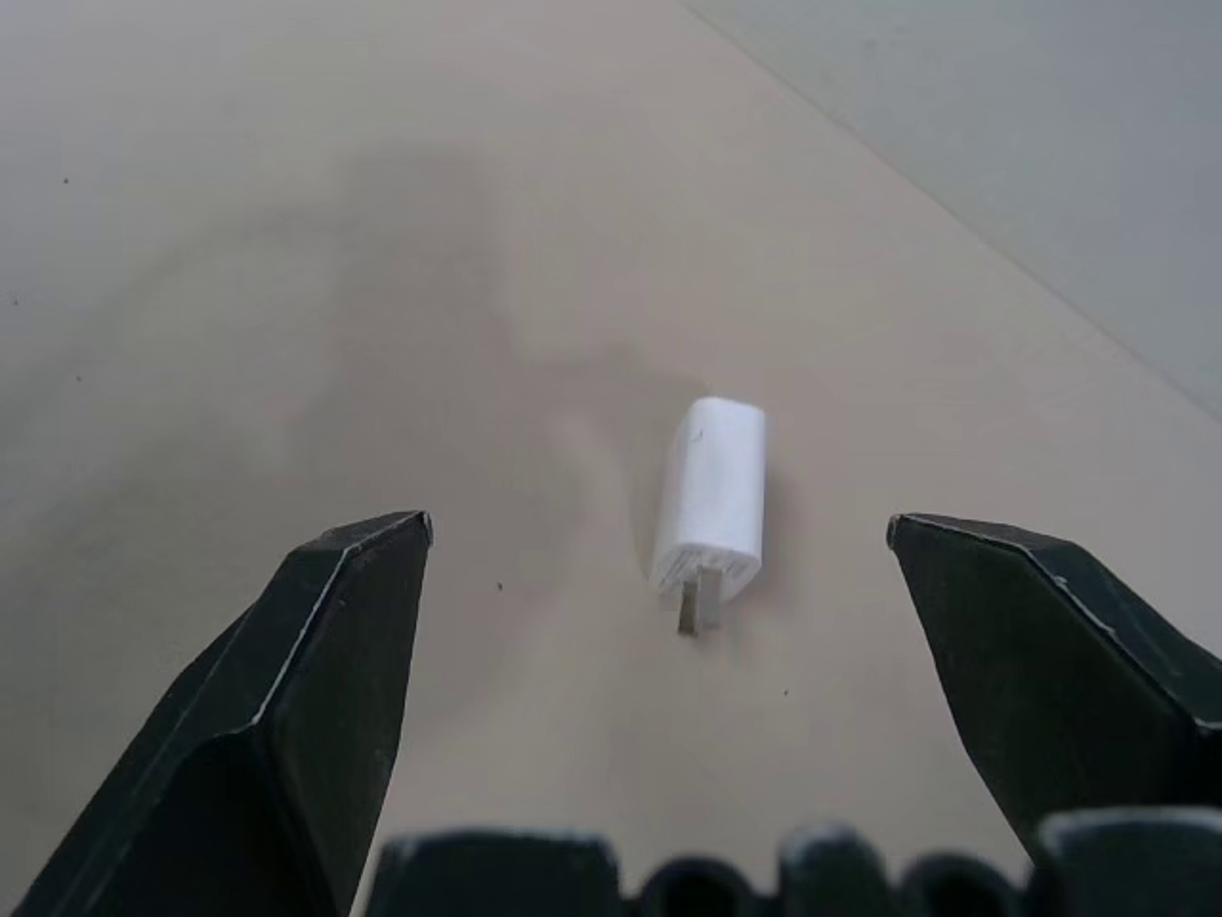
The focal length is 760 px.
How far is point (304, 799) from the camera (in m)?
0.062
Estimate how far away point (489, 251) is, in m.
0.279
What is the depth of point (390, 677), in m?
0.086
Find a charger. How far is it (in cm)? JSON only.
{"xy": [713, 493], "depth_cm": 21.2}
